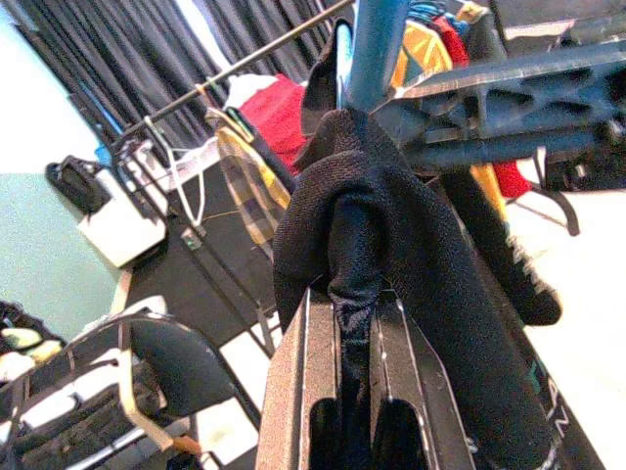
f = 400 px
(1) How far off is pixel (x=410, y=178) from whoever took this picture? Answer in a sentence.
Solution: Its depth is about 93 mm.
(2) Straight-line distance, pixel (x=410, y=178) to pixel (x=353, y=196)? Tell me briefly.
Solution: Estimated: 15 mm.
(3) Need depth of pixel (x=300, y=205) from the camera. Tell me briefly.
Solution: Close to 94 mm.
